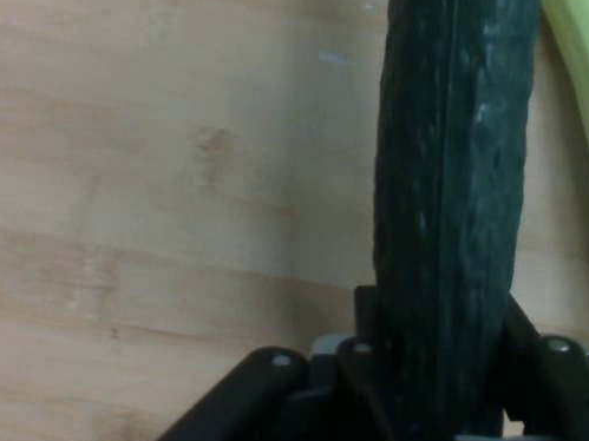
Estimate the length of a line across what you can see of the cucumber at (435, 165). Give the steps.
Physical size ≈ 2.9 cm
Edges: (377, 160), (521, 174)
Size in the image = sqrt((521 - 377)^2 + (174 - 160)^2) = 145 px
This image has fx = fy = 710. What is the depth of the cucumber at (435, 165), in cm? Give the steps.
Depth = focal length * physical size / size in the image = 710 * 2.9 / 145 = 14.2 cm
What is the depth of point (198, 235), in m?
0.21
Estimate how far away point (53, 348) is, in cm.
19.9
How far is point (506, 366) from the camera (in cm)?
14.6
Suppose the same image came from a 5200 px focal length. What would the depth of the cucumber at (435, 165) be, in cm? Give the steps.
Depth = focal length * physical size / size in the image = 5200 * 2.9 / 145 = 104.0 cm
